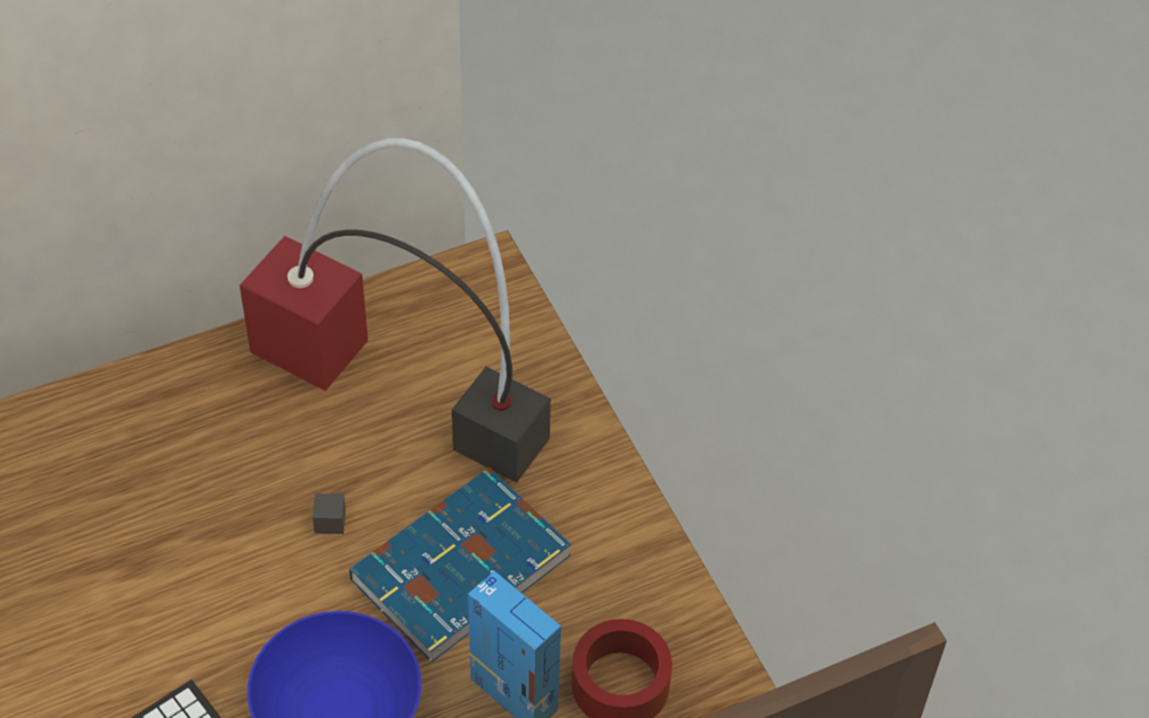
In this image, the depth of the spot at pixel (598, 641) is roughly 2.17 meters.
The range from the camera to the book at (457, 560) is 2.24 meters.
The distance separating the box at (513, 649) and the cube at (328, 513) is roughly 0.33 meters.
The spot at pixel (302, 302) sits 2.32 meters from the camera.
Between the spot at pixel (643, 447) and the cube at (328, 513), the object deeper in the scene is the spot at pixel (643, 447).
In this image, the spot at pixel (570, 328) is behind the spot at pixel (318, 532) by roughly 0.99 meters.
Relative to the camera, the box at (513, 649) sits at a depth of 2.04 meters.
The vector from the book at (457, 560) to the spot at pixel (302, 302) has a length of 0.34 meters.
